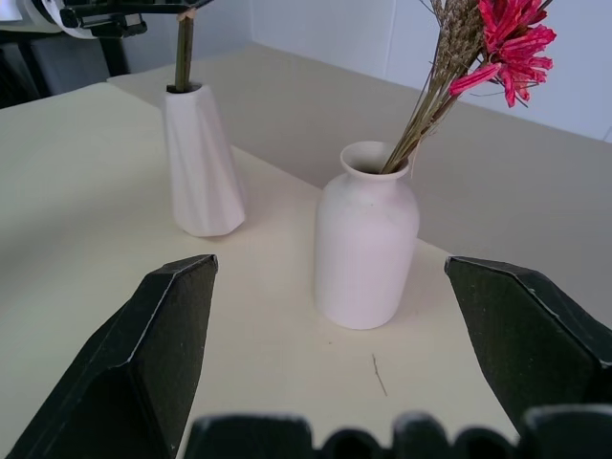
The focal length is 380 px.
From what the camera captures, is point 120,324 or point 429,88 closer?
point 120,324

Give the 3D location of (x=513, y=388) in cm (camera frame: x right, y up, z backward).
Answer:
(4.3, -3.2, -7.5)

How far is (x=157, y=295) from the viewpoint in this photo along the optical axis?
0.070m

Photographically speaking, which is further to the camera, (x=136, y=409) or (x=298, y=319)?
(x=298, y=319)

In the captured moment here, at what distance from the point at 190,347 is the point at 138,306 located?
1.8 centimetres

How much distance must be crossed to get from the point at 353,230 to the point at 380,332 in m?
0.107

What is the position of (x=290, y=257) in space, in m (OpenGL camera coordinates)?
(-0.011, -0.029, -0.379)

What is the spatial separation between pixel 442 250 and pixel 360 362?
159 millimetres

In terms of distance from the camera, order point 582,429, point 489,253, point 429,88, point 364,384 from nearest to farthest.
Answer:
point 582,429
point 429,88
point 364,384
point 489,253

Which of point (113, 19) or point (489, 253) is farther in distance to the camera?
point (489, 253)

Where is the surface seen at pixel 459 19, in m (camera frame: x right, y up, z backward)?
(0.079, 0.104, -0.187)

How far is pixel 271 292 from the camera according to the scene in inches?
13.51

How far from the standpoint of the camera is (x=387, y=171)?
0.813ft

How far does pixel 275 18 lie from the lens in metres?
0.866

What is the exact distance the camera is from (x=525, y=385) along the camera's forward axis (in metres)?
0.072

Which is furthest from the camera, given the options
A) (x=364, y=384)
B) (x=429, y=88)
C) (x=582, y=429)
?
(x=364, y=384)

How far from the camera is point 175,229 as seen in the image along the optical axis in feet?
1.330

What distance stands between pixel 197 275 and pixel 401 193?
0.190m

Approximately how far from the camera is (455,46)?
0.193 metres

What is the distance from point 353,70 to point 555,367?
82.8 centimetres

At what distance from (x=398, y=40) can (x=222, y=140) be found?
1.714 ft

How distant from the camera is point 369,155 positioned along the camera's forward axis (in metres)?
0.266

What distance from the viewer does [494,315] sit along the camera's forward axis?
8.1 centimetres
